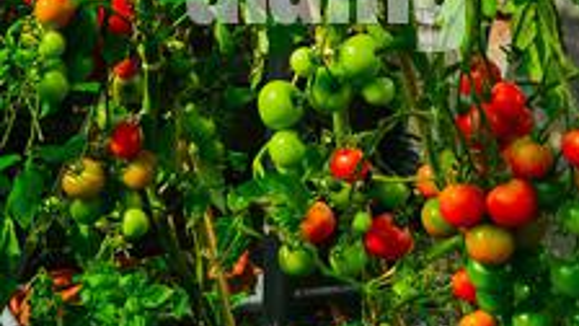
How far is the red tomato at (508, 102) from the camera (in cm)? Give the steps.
Edge pixels: (493, 85), (523, 115)
Physical span: about 3.9 cm
Apparent span = sqrt((523 - 493)^2 + (115 - 85)^2) = 42 px
Focal length: about 1260 px
Depth = focal length * physical span / apparent span = 1260 * 3.9 / 42 = 117.0 cm
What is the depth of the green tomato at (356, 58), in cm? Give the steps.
Edge pixels: (359, 33), (360, 84)
Physical span: about 4.9 cm
Apparent span = sqrt((360 - 359)^2 + (84 - 33)^2) = 51 px
Depth = focal length * physical span / apparent span = 1260 * 4.9 / 51 = 121.1 cm
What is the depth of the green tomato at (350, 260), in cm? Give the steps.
Edge pixels: (346, 241), (346, 279)
Physical span: about 4.4 cm
Apparent span = 279 - 241 = 38 px
Depth = focal length * physical span / apparent span = 1260 * 4.4 / 38 = 145.9 cm
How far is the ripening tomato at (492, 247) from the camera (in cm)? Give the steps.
Edge pixels: (464, 244), (514, 244)
Physical span: about 4.5 cm
Apparent span = 514 - 464 = 50 px
Depth = focal length * physical span / apparent span = 1260 * 4.5 / 50 = 113.4 cm
